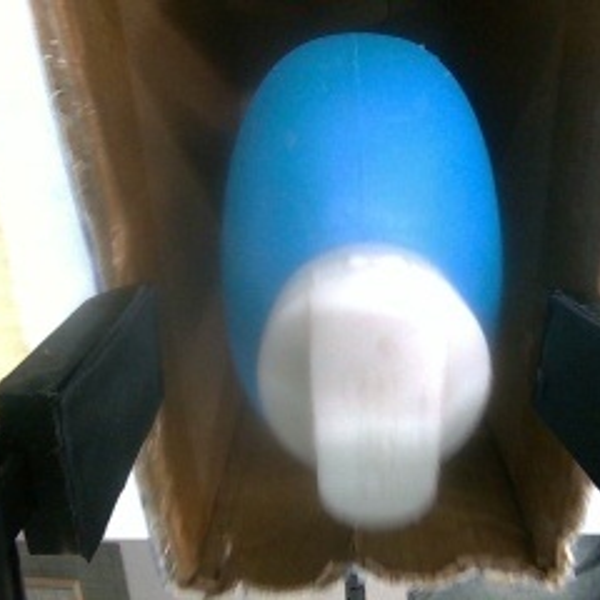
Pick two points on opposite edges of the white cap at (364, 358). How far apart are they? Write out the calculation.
Physical size ≈ 3.2 cm
Opposite edges: (300, 268), (441, 468)
Apparent size = √((441 − 300)² + (468 − 268)²) = 245 px
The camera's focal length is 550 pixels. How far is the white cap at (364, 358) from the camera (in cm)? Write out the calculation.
Depth = focal length × physical size / apparent size = 550 × 3.2 / 245 = 7.2 cm
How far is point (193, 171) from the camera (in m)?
0.155
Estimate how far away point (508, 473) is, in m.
0.140
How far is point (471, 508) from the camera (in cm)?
13.6
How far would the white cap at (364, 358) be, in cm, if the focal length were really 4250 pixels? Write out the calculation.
Depth = focal length × physical size / apparent size = 4250 × 3.2 / 245 = 55.5 cm
